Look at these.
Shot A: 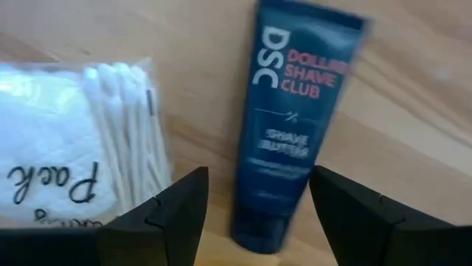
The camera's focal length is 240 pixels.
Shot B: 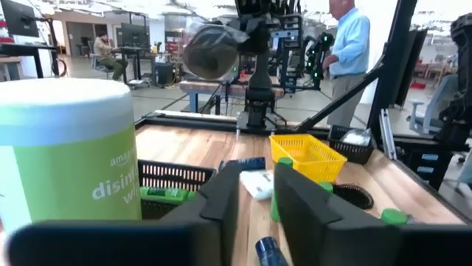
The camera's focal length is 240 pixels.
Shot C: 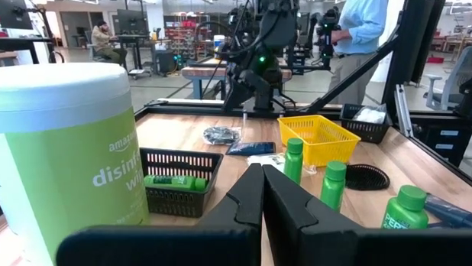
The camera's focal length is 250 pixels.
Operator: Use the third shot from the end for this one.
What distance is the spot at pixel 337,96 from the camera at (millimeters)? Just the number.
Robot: 87
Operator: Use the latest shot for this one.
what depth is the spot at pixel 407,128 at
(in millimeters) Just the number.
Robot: 680
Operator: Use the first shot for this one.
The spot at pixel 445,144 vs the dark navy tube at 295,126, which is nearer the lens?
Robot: dark navy tube at 295,126
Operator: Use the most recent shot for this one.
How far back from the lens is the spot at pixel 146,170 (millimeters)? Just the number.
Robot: 457
